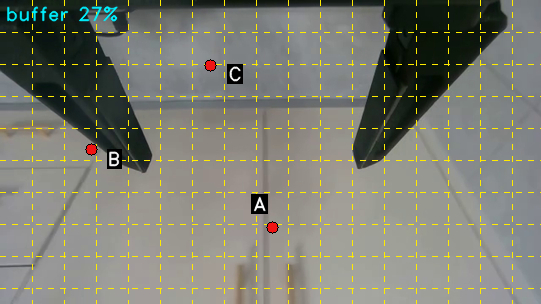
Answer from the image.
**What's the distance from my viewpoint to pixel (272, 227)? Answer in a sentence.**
Pixel (272, 227) appears at a camera distance of 48.8 cm.

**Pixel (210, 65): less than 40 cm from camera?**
No.

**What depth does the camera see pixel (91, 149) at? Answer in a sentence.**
From the viewpoint of this photo, pixel (91, 149) is 64.2 cm away.

